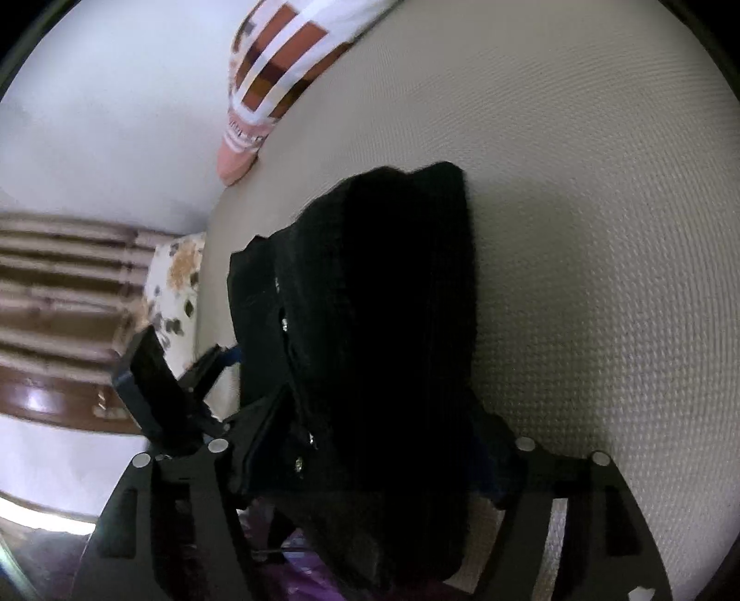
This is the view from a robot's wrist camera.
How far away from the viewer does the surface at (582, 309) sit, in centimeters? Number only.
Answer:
8.3
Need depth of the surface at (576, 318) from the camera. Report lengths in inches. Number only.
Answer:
3.4
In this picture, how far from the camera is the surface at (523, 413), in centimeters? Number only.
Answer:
9.7
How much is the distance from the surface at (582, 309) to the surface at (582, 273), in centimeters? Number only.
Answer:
1.4
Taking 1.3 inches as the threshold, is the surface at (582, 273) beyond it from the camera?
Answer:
Yes
